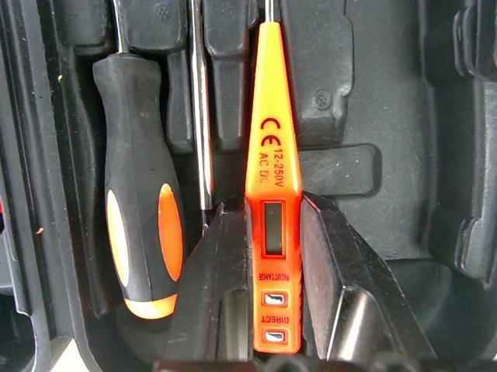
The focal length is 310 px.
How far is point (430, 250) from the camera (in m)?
0.112
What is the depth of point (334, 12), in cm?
8.5
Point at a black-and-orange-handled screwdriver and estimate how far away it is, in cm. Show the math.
Pixel: (144, 207)
Edge pixels: (106, 162), (169, 155)
Size in pixels = sqrt((169 - 106)**2 + (162 - 155)**2) = 63 px
Actual size ~ 1.8 cm
Distance = focal length * actual size / size in pixels = 310 * 1.8 / 63 = 8.9 cm
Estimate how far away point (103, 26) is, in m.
0.087
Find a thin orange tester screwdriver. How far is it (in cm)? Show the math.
Pixel: (273, 182)
Edge pixels: (246, 176), (300, 176)
Size in pixels = 300 - 246 = 54 px
Actual size ~ 1.6 cm
Distance = focal length * actual size / size in pixels = 310 * 1.6 / 54 = 9.2 cm
